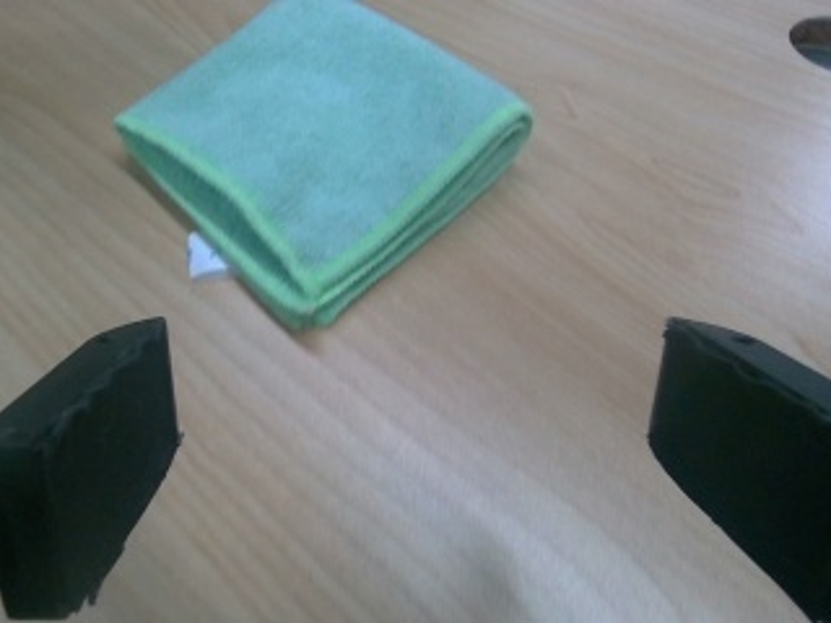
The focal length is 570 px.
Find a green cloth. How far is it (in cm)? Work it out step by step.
Location: (328, 136)
Edge pixels: (205, 236), (429, 43)
Apparent span = sqrt((429 - 205)^2 + (236 - 43)^2) = 296 px
Actual span: about 11.7 cm
Distance from the camera = focal length * actual span / apparent span = 570 * 11.7 / 296 = 22.5 cm
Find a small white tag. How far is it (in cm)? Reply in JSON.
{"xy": [209, 266], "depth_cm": 20.8}
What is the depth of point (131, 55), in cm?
28.3
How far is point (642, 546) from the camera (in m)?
0.156
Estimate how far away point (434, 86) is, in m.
0.214
